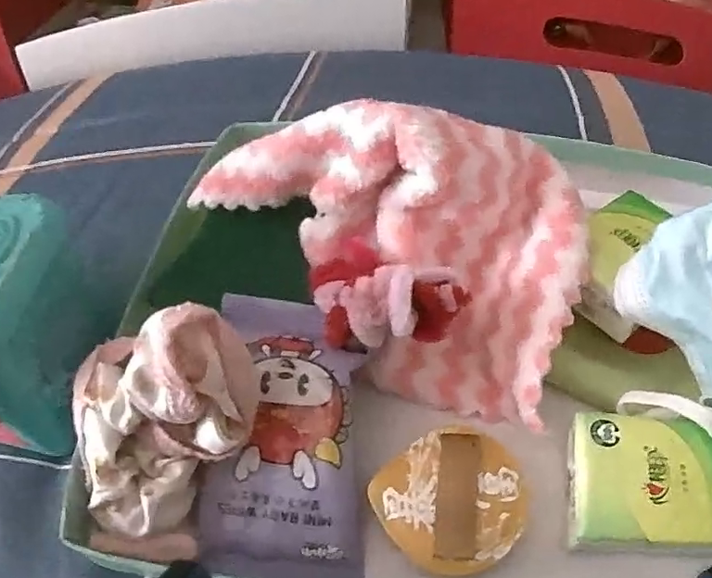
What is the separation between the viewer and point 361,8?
0.477m

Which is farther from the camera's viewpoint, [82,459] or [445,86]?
[445,86]

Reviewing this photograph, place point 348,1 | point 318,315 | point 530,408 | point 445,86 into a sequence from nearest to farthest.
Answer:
1. point 530,408
2. point 318,315
3. point 445,86
4. point 348,1

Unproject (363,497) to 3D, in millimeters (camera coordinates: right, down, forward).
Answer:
(2, 73, 192)

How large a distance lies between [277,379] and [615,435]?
11.8 centimetres

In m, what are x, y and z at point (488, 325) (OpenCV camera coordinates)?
(0.050, 0.013, 0.210)

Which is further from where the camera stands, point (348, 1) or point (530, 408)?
point (348, 1)

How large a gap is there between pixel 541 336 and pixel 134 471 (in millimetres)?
145

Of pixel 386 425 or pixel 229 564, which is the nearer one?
pixel 229 564

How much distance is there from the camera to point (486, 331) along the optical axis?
0.211 metres

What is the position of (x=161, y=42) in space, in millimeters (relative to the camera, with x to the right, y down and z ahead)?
(-195, -247, 502)

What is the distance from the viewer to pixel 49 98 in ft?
1.517

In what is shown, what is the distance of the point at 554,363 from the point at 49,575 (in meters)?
0.220

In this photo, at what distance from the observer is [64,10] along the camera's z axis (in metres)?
0.576

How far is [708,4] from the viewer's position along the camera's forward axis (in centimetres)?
49.3

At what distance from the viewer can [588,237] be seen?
20.5cm

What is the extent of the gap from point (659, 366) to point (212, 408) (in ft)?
0.577

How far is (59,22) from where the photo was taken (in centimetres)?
54.3

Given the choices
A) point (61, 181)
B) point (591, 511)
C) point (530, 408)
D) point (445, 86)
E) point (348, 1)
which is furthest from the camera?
point (348, 1)

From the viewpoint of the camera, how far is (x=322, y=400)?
18.4 centimetres

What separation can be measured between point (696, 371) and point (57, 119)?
1.592 ft

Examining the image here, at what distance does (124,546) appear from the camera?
6.63 inches

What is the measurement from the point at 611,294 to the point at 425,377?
0.255 ft
